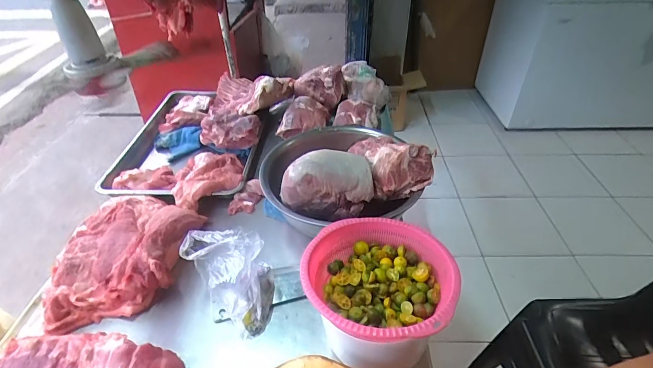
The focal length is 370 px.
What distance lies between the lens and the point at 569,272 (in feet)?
5.247

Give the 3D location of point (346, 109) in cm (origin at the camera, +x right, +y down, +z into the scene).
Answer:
(6.3, -23.4, 115.4)

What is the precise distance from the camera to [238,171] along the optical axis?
40.43 inches

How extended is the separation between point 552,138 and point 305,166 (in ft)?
7.549

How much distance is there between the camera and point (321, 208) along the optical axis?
783 millimetres

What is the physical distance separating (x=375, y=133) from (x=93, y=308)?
735mm

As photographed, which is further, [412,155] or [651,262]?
[651,262]

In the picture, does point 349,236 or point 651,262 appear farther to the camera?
point 651,262

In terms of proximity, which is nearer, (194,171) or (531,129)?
(194,171)

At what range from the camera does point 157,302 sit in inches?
28.85

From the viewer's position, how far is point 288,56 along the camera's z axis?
2745mm

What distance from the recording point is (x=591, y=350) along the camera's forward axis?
0.802 meters

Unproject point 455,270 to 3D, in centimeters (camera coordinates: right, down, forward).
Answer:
(18.9, 12.7, 54.3)

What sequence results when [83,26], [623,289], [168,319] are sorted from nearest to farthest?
[83,26] < [168,319] < [623,289]

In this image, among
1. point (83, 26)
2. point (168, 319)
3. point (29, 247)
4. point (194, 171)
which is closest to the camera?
point (83, 26)

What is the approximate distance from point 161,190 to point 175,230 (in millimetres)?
180

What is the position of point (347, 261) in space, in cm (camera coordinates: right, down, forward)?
(3.8, 14.0, 66.9)

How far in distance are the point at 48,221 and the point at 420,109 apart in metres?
2.461

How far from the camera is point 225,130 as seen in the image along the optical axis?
109.2cm

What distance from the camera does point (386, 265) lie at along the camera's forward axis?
63.5 centimetres

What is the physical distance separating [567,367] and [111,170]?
121.9 centimetres

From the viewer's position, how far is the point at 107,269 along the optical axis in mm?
706

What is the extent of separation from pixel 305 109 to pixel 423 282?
71.4 centimetres
